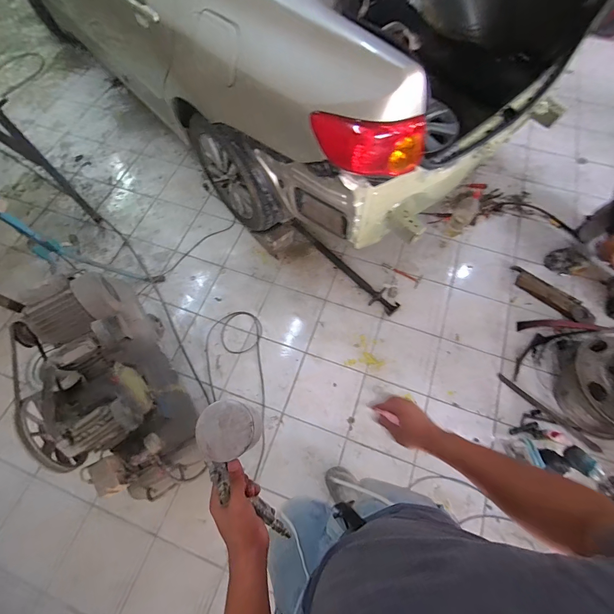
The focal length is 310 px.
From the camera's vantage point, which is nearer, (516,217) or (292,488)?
(292,488)

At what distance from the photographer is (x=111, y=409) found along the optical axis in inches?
30.67

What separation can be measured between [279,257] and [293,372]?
27.15 inches

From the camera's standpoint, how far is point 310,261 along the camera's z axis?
1.787 m

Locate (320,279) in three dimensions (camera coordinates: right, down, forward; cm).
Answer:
(7.2, -15.4, 174.5)

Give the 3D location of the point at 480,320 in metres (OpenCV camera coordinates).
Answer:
(0.926, 0.069, 1.678)

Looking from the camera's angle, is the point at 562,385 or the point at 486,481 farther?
the point at 562,385

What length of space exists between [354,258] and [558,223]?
53.61 inches

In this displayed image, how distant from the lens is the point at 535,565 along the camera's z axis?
0.244 m

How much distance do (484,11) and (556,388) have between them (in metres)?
2.003

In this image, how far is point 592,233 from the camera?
151.6 centimetres

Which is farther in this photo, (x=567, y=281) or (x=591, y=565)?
(x=567, y=281)

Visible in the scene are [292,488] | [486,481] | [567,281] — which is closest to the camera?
[486,481]

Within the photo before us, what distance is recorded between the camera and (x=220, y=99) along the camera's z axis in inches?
45.39

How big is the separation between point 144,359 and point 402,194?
1192mm

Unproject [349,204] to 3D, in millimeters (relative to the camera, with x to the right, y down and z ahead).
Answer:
(150, -362, 1111)

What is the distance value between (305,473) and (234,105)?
1469 millimetres

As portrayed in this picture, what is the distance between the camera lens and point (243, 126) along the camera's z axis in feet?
3.817

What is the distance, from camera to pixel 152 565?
4.250 feet

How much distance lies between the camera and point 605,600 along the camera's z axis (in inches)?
7.92

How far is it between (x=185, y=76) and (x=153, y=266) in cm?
96.3

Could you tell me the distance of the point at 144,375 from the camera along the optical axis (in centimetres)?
114.4

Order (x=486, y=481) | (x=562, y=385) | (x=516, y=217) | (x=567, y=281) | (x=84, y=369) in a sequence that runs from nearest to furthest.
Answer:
(x=486, y=481)
(x=84, y=369)
(x=562, y=385)
(x=567, y=281)
(x=516, y=217)
